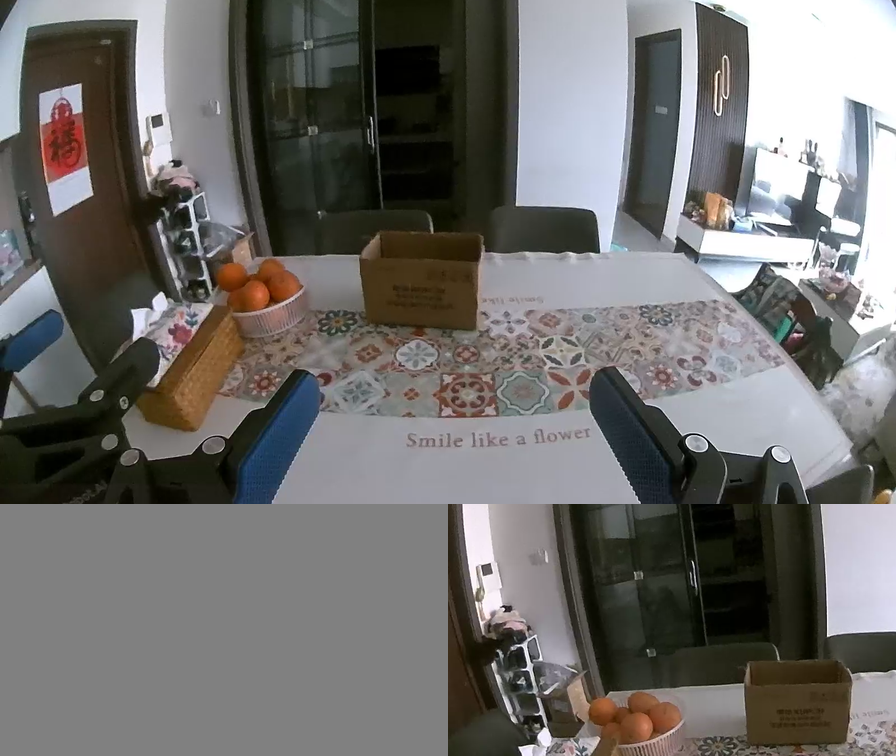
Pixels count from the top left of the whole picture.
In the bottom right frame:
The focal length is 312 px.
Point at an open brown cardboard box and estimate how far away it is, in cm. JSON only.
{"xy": [797, 702], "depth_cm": 64.8}
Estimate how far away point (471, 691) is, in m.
1.63
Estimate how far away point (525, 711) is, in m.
1.89
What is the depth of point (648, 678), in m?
2.11
